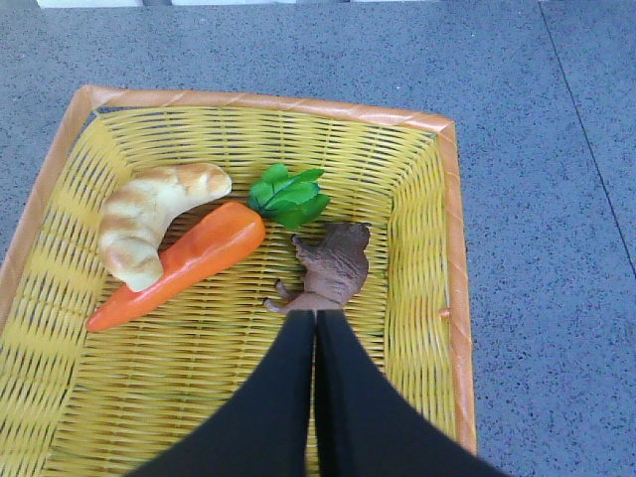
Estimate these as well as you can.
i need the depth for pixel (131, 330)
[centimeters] 35.7 centimeters
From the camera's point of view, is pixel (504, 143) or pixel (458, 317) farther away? pixel (504, 143)
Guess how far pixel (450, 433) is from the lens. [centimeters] 28.9 centimeters
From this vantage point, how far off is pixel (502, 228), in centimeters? 41.2 centimeters
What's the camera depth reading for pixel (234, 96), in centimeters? 37.0 centimeters
